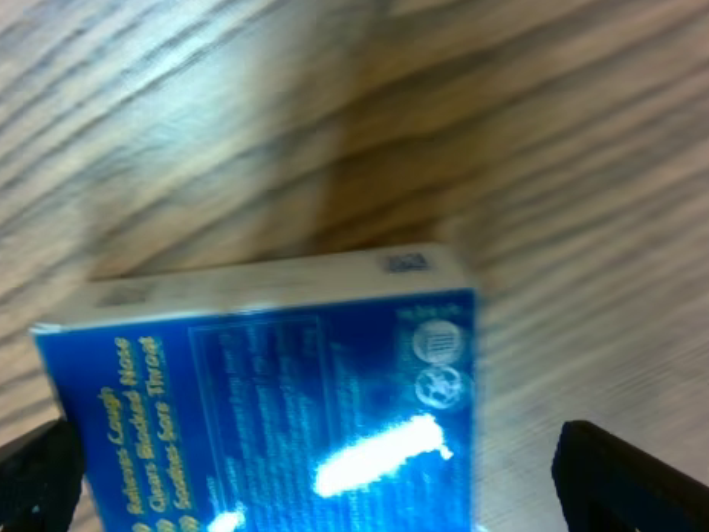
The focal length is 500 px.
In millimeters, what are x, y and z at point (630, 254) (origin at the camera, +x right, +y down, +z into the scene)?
(64, -3, 121)

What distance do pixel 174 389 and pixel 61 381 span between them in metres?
0.020

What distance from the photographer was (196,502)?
0.312ft

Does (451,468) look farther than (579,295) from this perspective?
No

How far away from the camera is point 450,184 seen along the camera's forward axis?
0.109 metres

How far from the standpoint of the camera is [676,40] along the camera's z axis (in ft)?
0.341

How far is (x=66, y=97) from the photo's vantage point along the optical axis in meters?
0.094

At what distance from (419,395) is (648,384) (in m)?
0.079

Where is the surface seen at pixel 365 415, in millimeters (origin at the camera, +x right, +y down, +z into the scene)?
(2, 28, 92)

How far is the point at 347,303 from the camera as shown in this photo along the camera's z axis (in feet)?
0.278

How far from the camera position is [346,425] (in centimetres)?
9.3

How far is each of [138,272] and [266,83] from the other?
51 mm

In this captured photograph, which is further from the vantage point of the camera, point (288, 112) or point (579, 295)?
point (579, 295)

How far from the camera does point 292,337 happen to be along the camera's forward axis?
0.281 ft

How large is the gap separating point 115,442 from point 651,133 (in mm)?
126

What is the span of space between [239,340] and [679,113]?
4.01 inches

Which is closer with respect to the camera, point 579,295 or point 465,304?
point 465,304

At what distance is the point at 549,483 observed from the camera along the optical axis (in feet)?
0.478

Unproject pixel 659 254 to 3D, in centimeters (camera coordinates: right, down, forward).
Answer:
(7.1, -0.3, 12.2)

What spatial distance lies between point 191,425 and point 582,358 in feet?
0.318

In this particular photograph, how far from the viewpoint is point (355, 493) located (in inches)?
3.86
